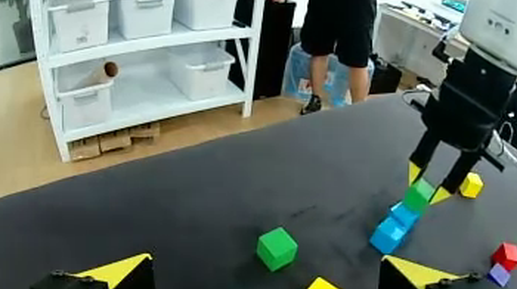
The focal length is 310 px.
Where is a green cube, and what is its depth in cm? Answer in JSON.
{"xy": [275, 246], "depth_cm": 30.4}
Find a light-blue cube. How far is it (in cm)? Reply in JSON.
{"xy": [390, 232], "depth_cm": 33.5}
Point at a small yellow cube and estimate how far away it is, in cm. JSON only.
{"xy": [473, 185], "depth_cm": 43.3}
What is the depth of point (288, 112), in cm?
200.7
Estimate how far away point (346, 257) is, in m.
0.336
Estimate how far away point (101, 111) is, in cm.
136.0
